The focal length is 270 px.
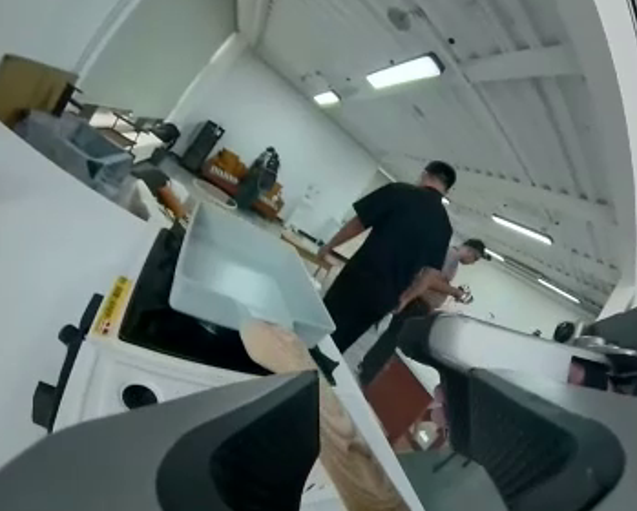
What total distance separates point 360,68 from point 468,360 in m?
4.165

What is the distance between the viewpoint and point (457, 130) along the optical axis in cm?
294.7

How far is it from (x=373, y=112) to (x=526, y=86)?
3.194 m

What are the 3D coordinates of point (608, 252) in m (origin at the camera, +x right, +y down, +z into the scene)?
(4.033, 0.057, 2.508)

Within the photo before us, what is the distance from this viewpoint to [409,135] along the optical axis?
4.224 meters

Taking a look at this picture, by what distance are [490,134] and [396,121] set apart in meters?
1.916

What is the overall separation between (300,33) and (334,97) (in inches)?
44.11

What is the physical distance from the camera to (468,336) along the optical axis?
0.334 ft

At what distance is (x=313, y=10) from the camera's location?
8.778ft

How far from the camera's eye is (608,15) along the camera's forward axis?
516mm

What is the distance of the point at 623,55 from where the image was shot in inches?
24.57

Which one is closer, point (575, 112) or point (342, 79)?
point (575, 112)

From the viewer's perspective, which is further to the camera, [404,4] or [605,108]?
[404,4]

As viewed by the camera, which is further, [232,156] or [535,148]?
[232,156]

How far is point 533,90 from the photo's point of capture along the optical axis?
1.480m

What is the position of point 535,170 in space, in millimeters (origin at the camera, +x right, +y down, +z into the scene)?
(2425, -966, 2380)

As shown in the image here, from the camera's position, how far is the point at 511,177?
293.7cm
